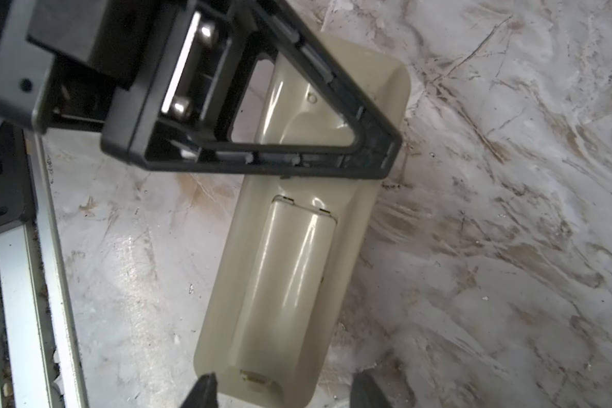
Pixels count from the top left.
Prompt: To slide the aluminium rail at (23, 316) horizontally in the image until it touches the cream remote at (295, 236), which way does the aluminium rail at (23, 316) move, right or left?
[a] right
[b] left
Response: a

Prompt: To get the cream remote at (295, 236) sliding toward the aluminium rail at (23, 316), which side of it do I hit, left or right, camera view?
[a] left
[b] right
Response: b

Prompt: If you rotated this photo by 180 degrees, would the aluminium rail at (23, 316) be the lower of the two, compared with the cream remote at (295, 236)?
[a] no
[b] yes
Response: a

